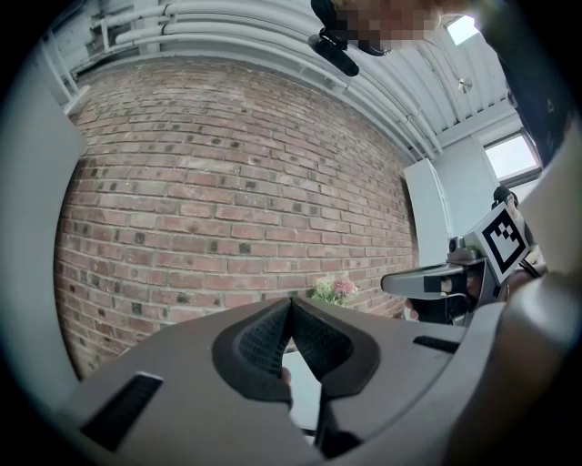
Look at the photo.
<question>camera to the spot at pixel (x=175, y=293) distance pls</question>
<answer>349 millimetres from the camera.</answer>
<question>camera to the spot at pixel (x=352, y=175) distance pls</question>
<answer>794 millimetres from the camera.</answer>
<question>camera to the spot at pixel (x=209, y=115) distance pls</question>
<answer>484 millimetres from the camera.</answer>
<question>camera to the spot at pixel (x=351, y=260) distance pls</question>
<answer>665 millimetres from the camera.</answer>
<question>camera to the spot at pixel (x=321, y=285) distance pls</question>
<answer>456 millimetres from the camera.</answer>
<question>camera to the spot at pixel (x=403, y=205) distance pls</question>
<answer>1066 millimetres from the camera.</answer>
